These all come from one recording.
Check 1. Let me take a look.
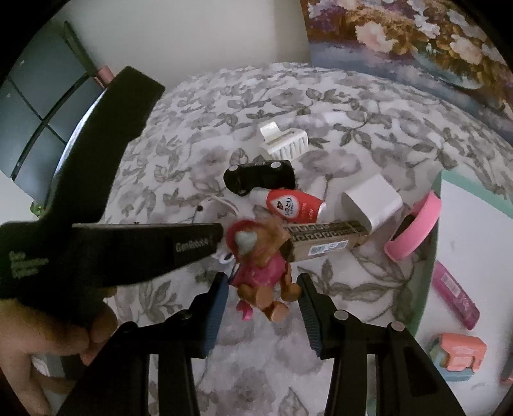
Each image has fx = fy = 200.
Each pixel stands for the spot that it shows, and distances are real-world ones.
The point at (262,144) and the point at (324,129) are 4 inches apart.
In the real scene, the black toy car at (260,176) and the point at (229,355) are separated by 7 inches, point to point.
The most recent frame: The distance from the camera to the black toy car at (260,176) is 7 inches.
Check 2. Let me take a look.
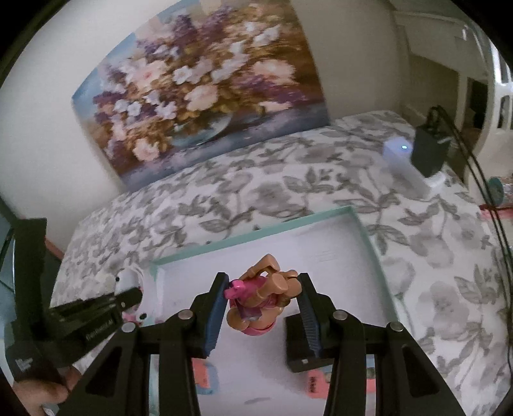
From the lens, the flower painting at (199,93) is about 13 inches away.
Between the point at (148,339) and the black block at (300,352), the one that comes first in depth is the point at (148,339).
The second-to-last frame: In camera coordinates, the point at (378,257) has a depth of 6 inches.
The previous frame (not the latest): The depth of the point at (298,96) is 11 inches.
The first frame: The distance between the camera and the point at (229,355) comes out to 6 inches.
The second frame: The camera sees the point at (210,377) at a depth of 6 inches.
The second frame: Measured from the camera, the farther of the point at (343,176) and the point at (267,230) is the point at (343,176).
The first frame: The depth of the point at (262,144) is 8 inches.
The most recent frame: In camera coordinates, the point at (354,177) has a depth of 11 inches.
